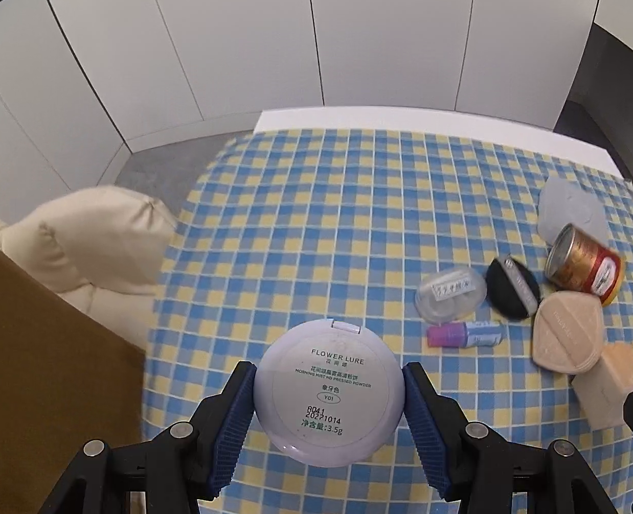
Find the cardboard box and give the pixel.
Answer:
[12,379]

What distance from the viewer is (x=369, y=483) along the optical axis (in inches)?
6.62

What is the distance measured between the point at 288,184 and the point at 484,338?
0.747 feet

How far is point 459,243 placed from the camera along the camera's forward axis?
0.256 m

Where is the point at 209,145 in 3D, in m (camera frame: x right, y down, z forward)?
(-0.408, -0.434, 1.114)

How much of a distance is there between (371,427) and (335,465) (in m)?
0.020

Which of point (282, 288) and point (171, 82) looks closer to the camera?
point (282, 288)

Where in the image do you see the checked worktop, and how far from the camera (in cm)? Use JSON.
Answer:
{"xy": [329, 200], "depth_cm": 29.5}

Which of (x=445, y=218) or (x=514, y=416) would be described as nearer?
(x=514, y=416)

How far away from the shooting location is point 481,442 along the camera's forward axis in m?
0.061

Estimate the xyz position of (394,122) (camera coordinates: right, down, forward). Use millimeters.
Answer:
(94, -167, 354)

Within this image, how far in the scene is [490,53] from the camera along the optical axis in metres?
0.727

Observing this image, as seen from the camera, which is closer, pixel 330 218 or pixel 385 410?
pixel 385 410

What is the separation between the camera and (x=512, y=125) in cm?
34.4

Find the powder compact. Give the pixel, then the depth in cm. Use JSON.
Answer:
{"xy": [329, 394], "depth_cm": 10.0}

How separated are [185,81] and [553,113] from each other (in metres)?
1.328

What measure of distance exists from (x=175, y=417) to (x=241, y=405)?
0.157 metres

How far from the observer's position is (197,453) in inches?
2.52

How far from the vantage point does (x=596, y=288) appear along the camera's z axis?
0.176 metres

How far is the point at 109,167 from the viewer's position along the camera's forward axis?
3.558 ft
